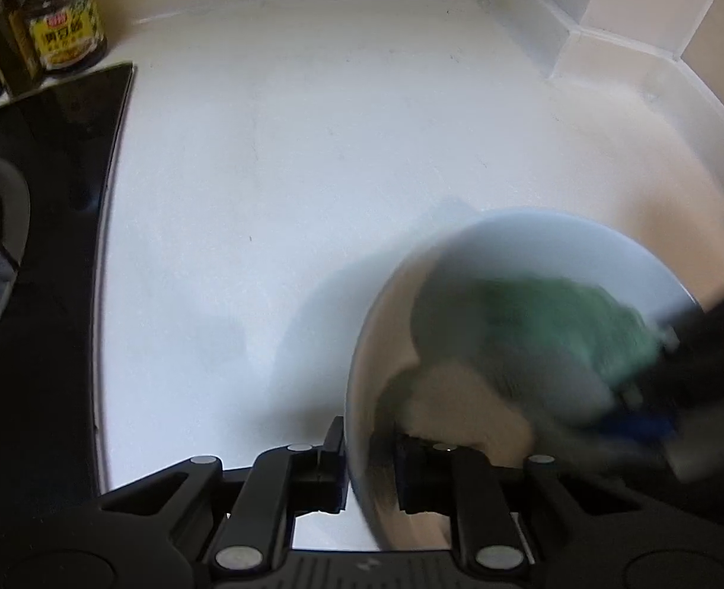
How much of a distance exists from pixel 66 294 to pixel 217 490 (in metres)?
0.16

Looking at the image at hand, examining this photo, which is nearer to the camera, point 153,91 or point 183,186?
point 183,186

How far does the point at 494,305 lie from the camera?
0.582 feet

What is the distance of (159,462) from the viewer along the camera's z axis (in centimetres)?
16.2

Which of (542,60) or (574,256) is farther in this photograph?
(542,60)

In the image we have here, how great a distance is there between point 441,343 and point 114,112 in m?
0.26

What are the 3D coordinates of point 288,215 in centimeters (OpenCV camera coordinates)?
(-3.8, -4.1, 22.5)

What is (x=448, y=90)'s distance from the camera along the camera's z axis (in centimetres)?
29.3

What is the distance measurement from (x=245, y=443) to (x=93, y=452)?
6.8cm

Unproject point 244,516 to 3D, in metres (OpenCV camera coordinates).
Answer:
(-0.021, 0.039, 0.069)

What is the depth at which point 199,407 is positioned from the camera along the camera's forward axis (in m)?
0.17

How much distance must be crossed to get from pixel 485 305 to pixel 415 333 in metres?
0.03

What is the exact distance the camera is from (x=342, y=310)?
0.20 meters

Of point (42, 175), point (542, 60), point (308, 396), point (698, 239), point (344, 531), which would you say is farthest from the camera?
point (542, 60)

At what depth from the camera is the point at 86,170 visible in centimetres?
22.3

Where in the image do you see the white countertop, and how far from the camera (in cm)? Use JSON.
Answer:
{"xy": [312, 187], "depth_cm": 23.6}

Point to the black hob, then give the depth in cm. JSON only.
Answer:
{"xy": [45, 294], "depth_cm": 18.2}

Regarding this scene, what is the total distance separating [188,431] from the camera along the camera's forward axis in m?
0.17

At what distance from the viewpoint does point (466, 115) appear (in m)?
0.28
